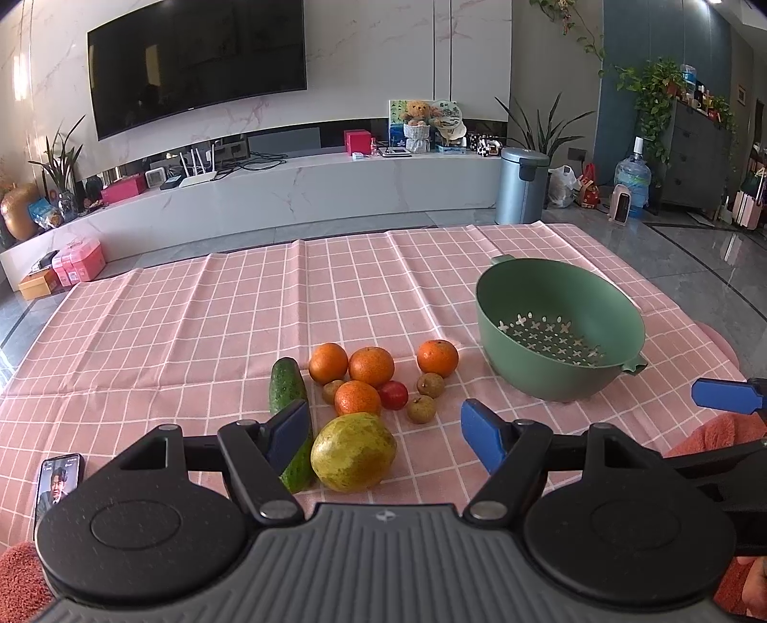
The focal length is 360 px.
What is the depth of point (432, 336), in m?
0.426
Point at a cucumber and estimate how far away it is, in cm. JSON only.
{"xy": [286, 384], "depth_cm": 32.3}
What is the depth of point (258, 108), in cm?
155.7
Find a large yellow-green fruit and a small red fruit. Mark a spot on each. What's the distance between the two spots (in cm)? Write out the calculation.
Large yellow-green fruit: at (355, 451), depth ≈ 24.3 cm
Small red fruit: at (392, 392), depth ≈ 33.4 cm
Offset across the image ≈ 3.8 cm
Depth offset = 33.4 - 24.3 = 9.1 cm
Straight-line distance = √(offset across the image² + depth offset²) = √(3.8² + 9.1²) = 9.9 cm
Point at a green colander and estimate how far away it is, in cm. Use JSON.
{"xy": [560, 331], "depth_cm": 42.8}
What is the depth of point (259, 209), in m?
1.663
